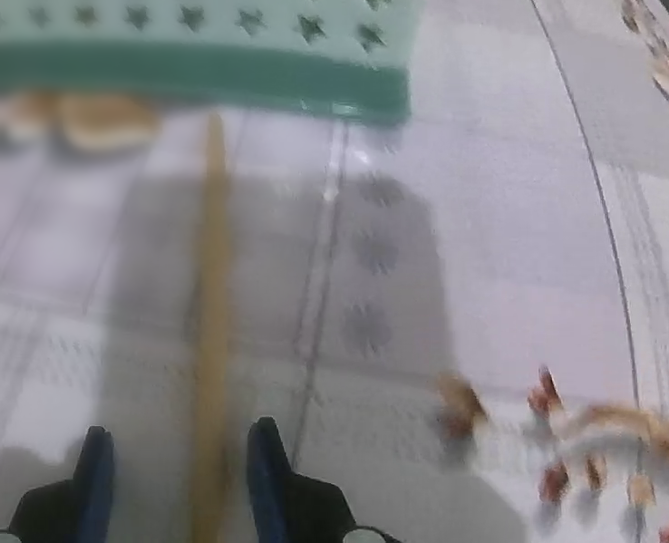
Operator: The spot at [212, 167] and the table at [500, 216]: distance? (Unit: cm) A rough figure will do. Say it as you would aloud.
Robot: ten centimetres
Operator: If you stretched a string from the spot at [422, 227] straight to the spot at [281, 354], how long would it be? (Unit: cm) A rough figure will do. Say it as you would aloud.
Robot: six centimetres
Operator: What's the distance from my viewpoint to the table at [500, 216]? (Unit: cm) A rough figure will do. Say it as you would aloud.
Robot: eighteen centimetres
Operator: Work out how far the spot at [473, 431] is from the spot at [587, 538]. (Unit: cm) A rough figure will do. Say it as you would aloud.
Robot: four centimetres
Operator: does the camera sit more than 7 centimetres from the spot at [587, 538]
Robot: yes
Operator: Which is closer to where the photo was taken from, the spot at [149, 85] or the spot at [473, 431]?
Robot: the spot at [473, 431]
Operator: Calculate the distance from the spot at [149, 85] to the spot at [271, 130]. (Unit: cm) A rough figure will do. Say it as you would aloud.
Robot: five centimetres
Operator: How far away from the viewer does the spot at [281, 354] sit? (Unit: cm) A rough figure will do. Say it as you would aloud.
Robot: fourteen centimetres
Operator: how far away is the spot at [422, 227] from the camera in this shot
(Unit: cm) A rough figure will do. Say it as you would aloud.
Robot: seventeen centimetres
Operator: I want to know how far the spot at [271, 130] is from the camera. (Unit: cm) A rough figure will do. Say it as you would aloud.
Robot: nineteen centimetres
